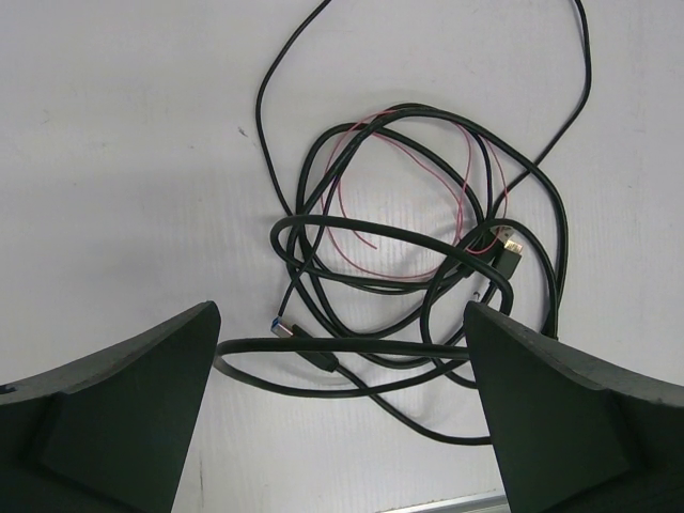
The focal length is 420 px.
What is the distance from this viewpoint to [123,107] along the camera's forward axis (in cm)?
26.3

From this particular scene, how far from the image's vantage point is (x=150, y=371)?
3.93 inches

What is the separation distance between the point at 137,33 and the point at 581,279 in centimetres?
35.5

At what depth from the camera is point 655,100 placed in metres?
0.315

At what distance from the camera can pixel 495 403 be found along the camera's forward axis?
11.9 cm

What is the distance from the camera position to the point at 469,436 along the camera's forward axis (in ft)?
1.030

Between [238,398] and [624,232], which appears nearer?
[238,398]

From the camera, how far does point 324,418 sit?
0.297 metres

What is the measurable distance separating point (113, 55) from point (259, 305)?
0.594ft

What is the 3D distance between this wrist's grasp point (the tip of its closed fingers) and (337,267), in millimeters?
141

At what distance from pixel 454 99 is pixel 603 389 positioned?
26.5 cm

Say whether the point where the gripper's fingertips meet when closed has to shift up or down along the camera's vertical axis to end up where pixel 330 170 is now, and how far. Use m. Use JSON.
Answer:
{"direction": "up", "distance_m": 0.080}

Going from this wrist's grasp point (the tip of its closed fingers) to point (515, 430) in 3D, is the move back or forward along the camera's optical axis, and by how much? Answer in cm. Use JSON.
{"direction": "back", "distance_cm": 4.5}

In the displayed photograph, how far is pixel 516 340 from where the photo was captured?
104 mm

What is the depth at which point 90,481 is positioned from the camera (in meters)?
0.078

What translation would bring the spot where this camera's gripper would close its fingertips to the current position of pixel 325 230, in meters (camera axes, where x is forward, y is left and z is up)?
(0.137, 0.002, 0.041)

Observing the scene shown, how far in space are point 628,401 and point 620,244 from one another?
1.041ft

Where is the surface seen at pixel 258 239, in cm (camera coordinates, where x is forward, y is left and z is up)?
(28.0, 4.9, 1.7)

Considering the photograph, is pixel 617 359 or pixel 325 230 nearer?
pixel 325 230

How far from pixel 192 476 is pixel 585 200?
349mm

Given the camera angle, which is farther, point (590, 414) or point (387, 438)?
point (387, 438)

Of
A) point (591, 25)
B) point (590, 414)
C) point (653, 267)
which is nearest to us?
point (590, 414)

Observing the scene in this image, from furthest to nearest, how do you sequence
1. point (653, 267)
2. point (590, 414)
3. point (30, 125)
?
point (653, 267) → point (30, 125) → point (590, 414)

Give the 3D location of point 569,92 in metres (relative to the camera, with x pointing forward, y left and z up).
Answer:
(0.305, -0.179, 0.130)

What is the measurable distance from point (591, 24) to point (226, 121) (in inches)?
11.01

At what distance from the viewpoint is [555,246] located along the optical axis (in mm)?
312

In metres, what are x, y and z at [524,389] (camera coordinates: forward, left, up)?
(0.099, -0.047, -0.030)
